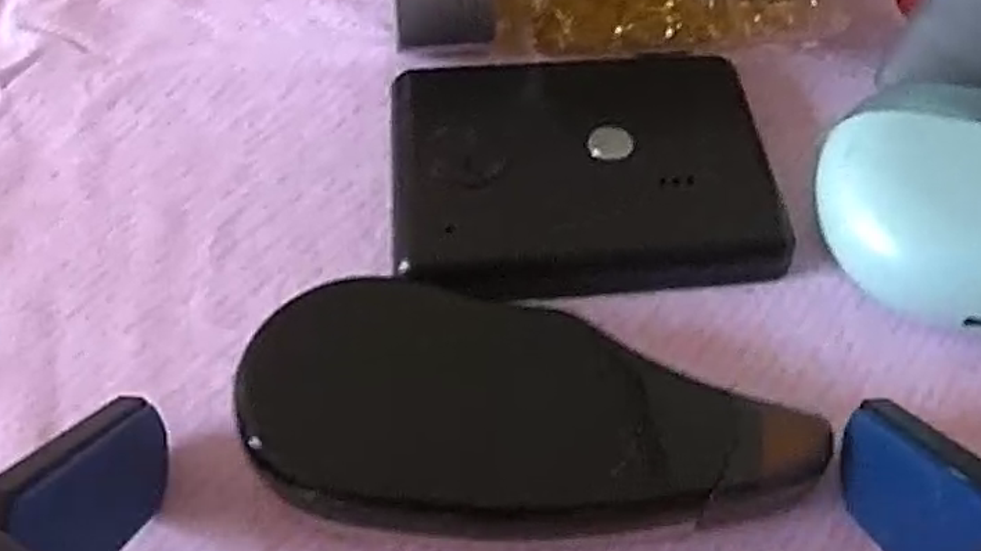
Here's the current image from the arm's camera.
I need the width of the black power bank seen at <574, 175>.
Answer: Somewhere near 66 millimetres.
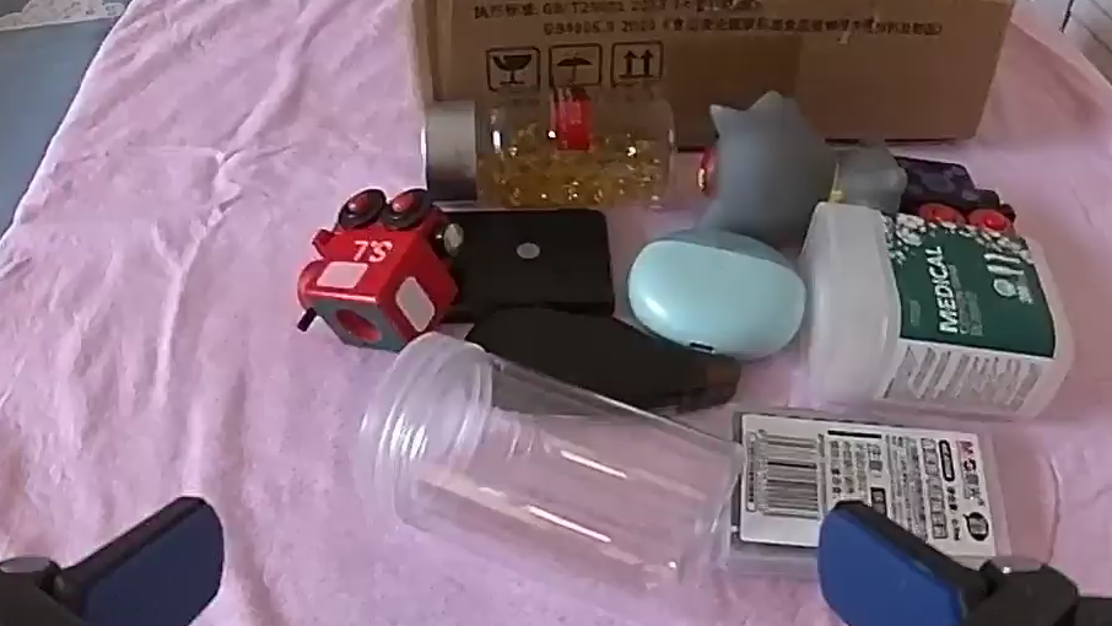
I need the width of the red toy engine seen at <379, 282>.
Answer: Somewhere near 50 millimetres.
